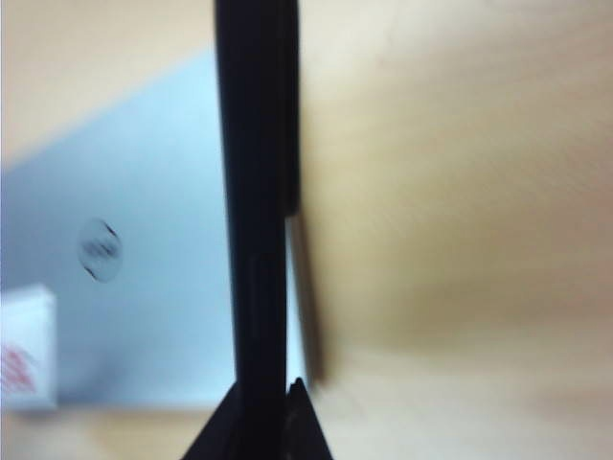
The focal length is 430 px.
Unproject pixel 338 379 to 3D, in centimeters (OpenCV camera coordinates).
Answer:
(1.4, 8.2, 23.7)

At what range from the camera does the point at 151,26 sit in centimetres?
35.8

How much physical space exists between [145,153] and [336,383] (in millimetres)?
204

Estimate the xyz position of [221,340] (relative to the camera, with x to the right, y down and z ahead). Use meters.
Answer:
(-0.053, 0.066, 0.257)

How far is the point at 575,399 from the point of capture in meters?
0.18

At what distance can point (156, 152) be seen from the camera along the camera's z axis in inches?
11.96

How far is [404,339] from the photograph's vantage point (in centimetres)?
22.0

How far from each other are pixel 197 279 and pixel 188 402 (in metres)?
0.07

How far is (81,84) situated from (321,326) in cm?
33.0

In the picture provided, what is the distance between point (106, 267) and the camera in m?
0.32

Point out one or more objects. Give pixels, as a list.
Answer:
- phone (257, 192)

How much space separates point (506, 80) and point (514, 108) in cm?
1.5

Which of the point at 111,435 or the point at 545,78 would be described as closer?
the point at 545,78

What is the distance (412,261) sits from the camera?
0.22 meters

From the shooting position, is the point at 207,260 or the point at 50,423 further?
the point at 50,423

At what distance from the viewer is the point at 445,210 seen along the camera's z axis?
0.21 m

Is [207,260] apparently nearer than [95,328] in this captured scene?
Yes

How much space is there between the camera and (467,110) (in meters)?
0.21
